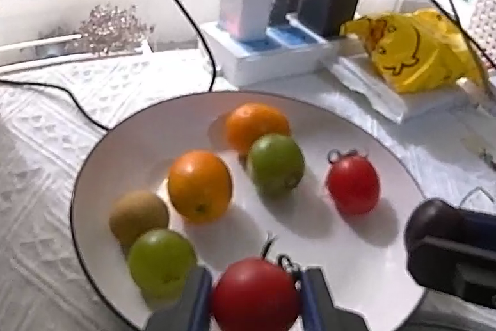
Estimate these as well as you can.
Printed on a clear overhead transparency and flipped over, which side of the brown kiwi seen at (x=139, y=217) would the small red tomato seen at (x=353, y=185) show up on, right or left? left
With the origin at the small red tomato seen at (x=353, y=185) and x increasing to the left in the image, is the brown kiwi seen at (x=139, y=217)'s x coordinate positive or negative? positive
